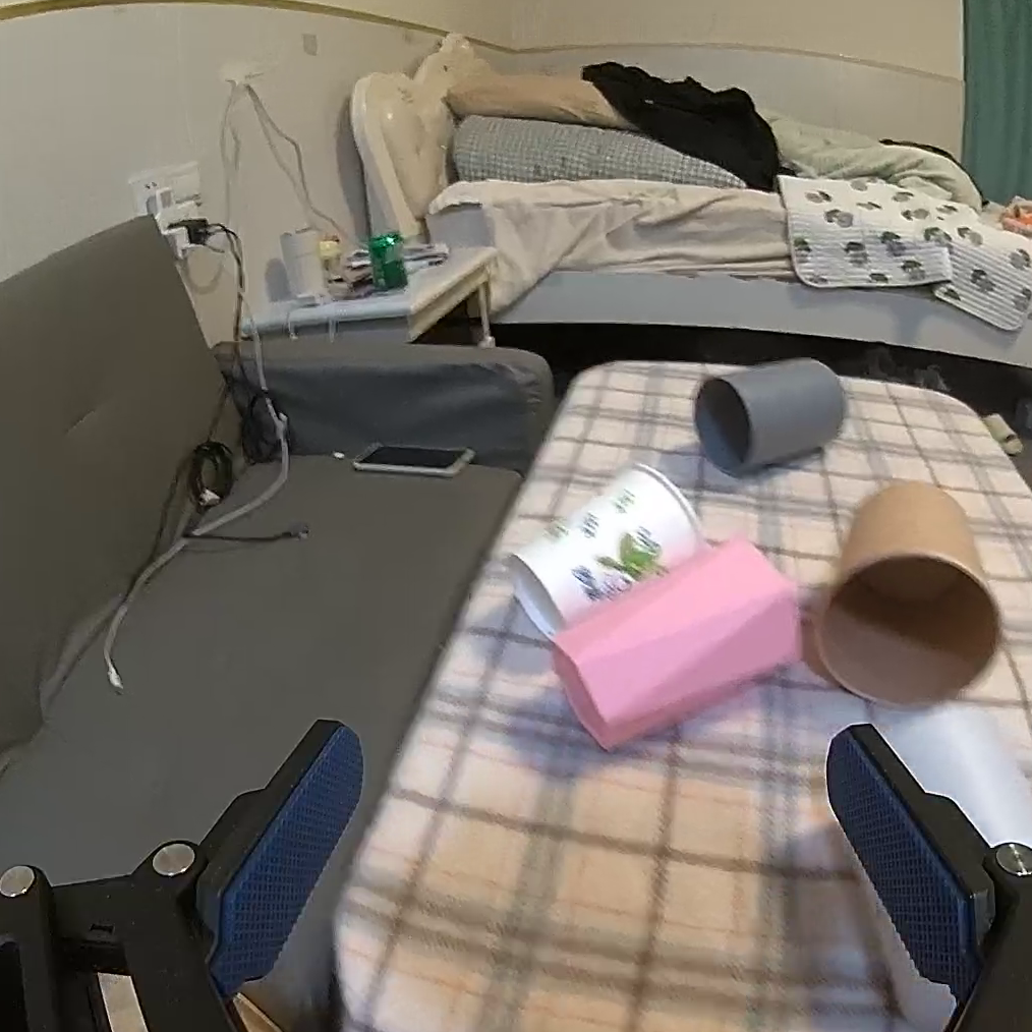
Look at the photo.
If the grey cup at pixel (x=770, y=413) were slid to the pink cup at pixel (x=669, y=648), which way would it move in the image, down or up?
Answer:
down
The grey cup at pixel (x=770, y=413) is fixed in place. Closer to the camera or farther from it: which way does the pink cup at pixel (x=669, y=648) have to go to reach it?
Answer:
farther
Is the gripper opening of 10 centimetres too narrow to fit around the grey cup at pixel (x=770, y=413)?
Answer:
nope
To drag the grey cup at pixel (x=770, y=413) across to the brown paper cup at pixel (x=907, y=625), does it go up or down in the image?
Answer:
down
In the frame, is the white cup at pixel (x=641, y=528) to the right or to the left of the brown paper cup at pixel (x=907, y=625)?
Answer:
left
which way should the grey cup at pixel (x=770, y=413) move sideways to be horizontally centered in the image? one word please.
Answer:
left
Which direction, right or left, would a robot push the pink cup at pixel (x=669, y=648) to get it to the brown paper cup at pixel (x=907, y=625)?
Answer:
right
